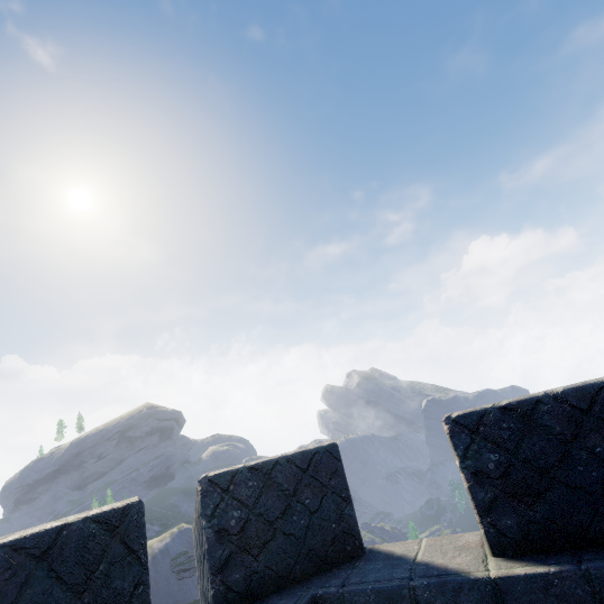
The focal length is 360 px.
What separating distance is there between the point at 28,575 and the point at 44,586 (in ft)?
0.29

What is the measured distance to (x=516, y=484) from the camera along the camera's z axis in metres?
2.60

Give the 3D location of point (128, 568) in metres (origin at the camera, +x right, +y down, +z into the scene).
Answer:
(-0.87, 1.34, 1.77)

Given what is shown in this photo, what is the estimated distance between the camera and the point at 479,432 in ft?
9.06

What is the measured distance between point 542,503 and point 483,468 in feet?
1.31

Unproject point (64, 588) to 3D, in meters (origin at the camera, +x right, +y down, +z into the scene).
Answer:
(-1.01, 1.22, 1.50)

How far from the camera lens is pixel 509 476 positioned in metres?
2.63

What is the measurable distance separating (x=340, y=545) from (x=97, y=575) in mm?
2207

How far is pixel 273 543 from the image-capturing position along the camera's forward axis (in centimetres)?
299

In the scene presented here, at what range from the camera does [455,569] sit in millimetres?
2517

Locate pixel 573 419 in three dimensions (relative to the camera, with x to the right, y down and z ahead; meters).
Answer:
(1.91, 0.84, 2.57)

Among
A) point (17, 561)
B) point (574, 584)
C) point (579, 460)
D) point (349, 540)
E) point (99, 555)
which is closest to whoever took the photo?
point (17, 561)

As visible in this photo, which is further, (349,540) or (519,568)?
(349,540)

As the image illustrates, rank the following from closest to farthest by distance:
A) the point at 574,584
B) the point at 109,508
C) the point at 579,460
the point at 109,508 → the point at 574,584 → the point at 579,460

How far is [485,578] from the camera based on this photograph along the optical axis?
7.62 ft

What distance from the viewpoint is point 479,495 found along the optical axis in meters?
2.66

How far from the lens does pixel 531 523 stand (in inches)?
98.9

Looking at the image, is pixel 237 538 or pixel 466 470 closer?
pixel 466 470

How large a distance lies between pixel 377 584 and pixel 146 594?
5.37 ft

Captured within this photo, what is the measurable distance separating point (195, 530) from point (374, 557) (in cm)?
169

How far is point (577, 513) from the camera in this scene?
2434 millimetres

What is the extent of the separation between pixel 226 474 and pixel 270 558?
0.75 m

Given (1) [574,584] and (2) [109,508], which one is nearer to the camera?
(2) [109,508]
